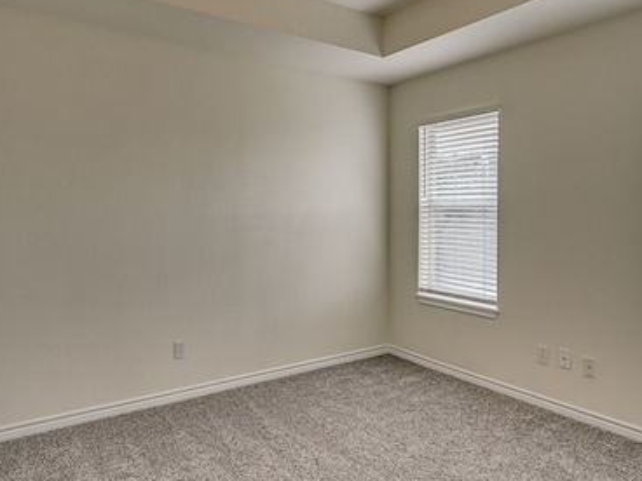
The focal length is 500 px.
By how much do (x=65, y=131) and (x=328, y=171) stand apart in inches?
77.3

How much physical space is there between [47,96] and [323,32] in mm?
1751

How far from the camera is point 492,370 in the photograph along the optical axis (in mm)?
3660

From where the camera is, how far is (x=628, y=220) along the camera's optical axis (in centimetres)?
284

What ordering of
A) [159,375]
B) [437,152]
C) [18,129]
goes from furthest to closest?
[437,152]
[159,375]
[18,129]

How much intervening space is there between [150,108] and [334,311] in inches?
84.0

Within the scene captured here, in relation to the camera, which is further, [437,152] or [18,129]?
[437,152]

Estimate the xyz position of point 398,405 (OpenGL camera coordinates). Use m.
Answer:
(0.52, -1.09, -3.41)

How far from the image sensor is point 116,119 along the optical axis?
10.4 ft

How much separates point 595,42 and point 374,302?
8.69 ft

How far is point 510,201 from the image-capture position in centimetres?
349

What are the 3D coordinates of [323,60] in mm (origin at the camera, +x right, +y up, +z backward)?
(22, 1360, -3699)

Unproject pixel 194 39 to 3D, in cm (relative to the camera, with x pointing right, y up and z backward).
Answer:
(-84, 134, -328)

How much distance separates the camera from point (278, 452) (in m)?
2.78

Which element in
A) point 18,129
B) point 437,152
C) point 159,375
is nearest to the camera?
point 18,129

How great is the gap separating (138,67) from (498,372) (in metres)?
3.23

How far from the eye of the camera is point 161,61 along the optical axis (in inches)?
130

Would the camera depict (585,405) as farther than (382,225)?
No

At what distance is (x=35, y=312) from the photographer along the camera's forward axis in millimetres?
2985

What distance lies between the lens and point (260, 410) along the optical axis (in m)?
3.34

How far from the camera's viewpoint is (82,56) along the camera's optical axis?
304 cm

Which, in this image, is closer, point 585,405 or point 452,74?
point 585,405

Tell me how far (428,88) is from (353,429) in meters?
2.69
